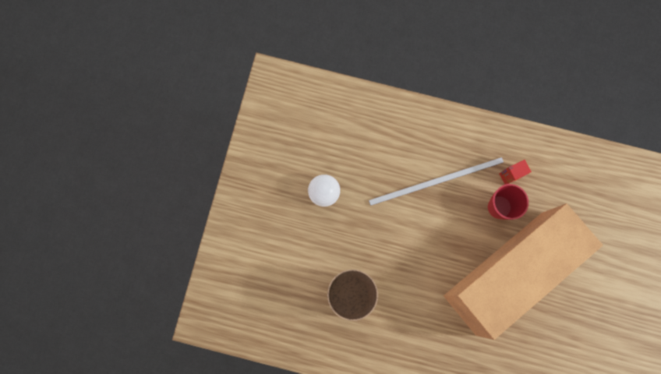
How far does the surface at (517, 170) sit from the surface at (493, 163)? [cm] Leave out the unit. 6.2
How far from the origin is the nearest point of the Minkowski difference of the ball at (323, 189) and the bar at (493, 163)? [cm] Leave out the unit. 5.8
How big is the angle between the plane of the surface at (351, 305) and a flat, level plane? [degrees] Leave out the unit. 0
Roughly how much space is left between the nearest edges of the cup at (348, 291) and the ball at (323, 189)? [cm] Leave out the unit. 12.3
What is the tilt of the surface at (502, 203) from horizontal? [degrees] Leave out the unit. 0
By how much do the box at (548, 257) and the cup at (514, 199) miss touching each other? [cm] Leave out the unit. 2.5
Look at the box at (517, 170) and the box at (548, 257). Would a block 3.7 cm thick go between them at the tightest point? yes
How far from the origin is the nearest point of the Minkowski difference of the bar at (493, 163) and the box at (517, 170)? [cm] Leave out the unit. 1.5
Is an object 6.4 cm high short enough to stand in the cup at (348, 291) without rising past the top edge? yes
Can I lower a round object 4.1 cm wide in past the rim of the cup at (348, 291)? yes
